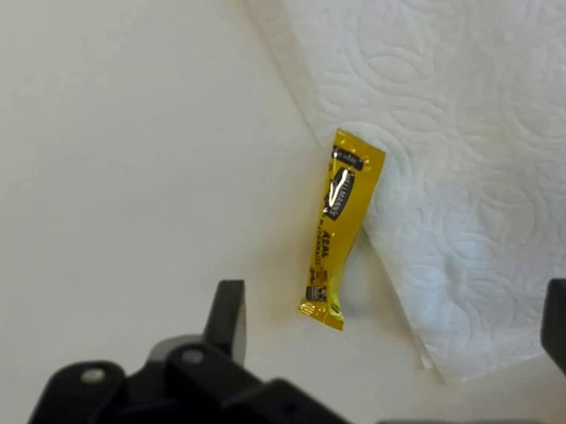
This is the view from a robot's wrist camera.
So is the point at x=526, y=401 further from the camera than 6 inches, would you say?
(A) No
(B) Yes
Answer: B
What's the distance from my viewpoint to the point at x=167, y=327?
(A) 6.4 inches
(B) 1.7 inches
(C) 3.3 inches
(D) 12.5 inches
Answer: D
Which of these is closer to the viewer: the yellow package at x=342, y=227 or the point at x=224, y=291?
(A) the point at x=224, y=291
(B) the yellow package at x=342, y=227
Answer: A
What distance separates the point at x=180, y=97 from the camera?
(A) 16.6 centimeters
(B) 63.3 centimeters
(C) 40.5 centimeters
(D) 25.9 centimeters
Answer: D
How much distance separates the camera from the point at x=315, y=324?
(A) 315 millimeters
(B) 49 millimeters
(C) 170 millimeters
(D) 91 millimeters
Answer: A
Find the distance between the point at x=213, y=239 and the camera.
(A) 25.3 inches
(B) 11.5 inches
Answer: B
